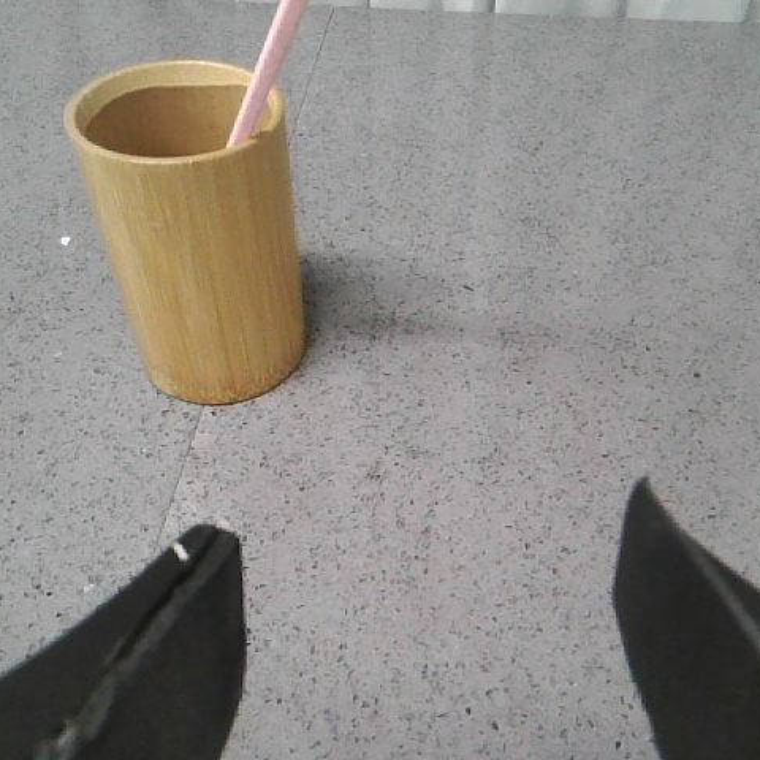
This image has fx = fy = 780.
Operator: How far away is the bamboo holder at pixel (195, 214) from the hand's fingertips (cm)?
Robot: 21.3 cm
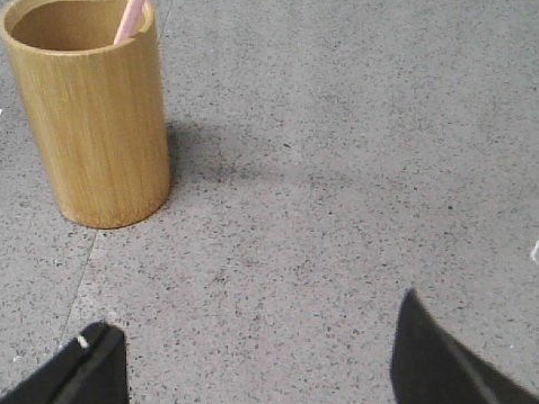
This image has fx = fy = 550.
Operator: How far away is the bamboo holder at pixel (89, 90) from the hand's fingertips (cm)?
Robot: 21.3 cm
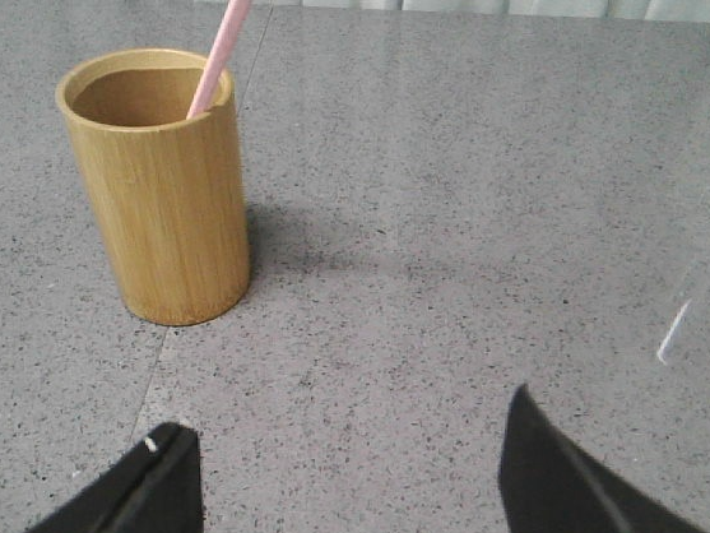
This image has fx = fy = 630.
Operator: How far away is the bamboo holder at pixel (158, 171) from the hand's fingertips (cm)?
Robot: 21.3 cm
